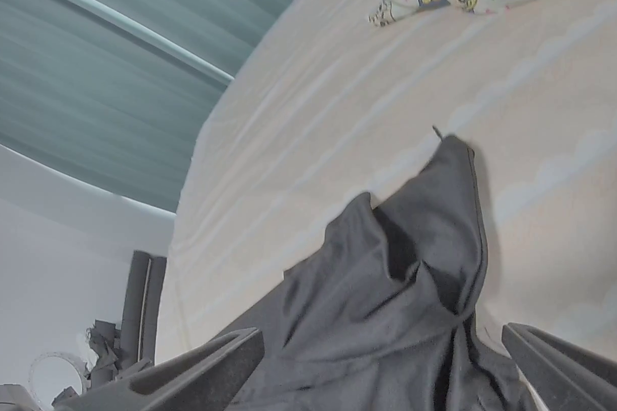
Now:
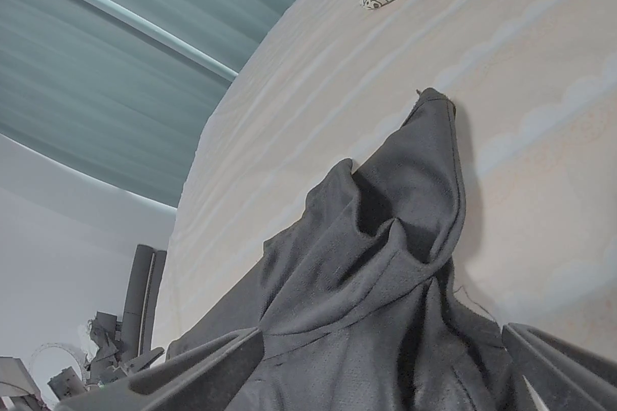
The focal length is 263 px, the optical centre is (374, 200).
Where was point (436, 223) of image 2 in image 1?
[460, 270]
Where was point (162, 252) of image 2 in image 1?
[160, 259]
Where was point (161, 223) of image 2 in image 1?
[158, 228]
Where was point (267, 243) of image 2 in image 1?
[287, 272]
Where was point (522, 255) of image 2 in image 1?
[535, 298]
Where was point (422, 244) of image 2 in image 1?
[450, 293]
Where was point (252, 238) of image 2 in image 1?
[265, 259]
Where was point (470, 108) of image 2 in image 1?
[487, 151]
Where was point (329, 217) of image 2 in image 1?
[351, 252]
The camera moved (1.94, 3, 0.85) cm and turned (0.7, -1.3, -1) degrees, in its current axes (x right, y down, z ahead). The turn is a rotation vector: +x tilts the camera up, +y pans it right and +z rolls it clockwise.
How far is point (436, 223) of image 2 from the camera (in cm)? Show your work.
Same point in image 1: (460, 270)
Lens distortion: small
With the camera's turn undone = (460, 270) rotated by (-0.7, 1.3, 1) degrees = (466, 276)
Parallax in y = 276 - 223 = 53 px
Pixels from centre = 276 - 200 = 76 px
Depth = (focal length * move down - pixels from centre * move ahead) / parallax = (263 * 3 - 76 * 0.85) / 53 = (789 - 64.6) / 53 = 724.4 / 53 = 13.7 cm
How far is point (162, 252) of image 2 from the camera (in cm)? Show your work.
Same point in image 1: (160, 259)
Lens distortion: too large to triangulate
Depth ~ 188.5 cm
